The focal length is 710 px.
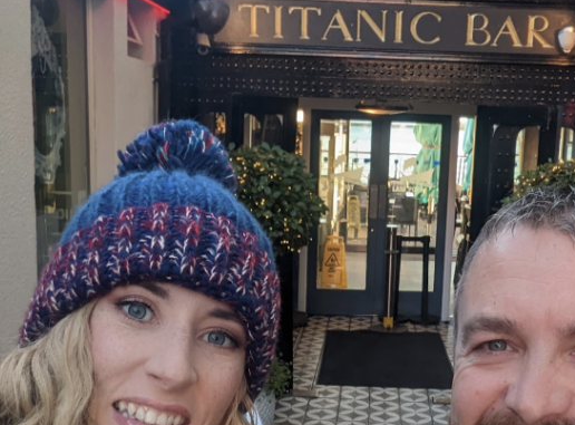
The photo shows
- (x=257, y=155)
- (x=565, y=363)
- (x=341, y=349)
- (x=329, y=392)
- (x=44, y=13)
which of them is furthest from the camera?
(x=341, y=349)

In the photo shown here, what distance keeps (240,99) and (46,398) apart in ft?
16.5

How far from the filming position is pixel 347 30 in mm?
6003

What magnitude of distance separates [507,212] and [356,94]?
4.83 metres

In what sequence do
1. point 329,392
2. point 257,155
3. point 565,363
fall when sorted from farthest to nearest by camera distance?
point 329,392 > point 257,155 > point 565,363

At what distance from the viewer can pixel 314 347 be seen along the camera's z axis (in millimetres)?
7928

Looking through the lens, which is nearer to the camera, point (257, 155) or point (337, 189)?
point (257, 155)

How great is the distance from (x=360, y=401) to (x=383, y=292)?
298cm

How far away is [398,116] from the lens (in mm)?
8980

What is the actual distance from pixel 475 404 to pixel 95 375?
75cm

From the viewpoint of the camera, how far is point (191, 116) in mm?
6245

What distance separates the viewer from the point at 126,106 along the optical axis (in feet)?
17.5

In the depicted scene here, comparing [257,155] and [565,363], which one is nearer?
[565,363]

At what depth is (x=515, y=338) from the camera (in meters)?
1.22

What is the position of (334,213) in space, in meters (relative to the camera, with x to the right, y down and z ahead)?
(0.63, 0.02, 9.28)

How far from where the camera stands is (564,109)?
230 inches

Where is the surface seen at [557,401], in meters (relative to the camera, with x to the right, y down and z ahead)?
(0.46, 0.32, 1.14)

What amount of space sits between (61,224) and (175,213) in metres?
3.26

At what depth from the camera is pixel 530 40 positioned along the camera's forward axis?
18.9ft

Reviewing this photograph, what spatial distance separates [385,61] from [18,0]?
10.3 ft

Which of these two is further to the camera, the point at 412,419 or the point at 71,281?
the point at 412,419

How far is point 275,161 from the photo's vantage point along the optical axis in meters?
5.32

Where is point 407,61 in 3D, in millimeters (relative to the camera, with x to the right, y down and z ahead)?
(1019, -1266, 6032)
